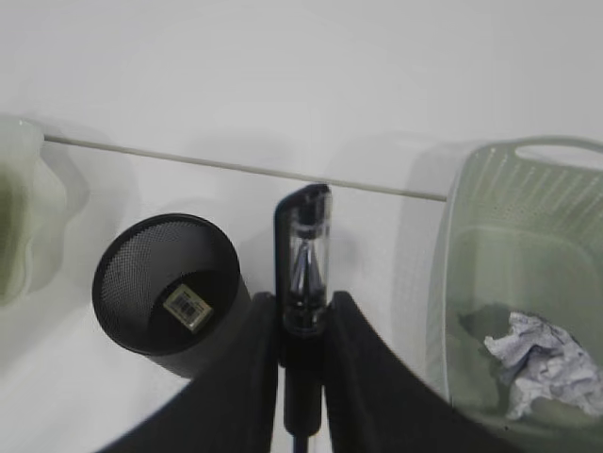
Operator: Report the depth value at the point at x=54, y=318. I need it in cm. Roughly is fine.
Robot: 36 cm.
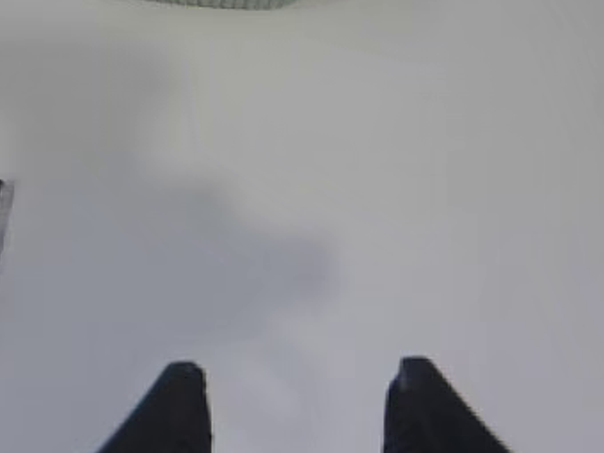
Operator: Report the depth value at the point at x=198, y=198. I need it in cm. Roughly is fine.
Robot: 37 cm.
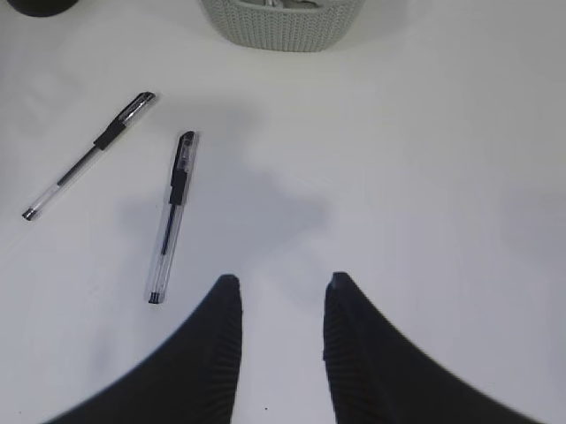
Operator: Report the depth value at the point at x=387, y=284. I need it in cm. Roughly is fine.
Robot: 36 cm.
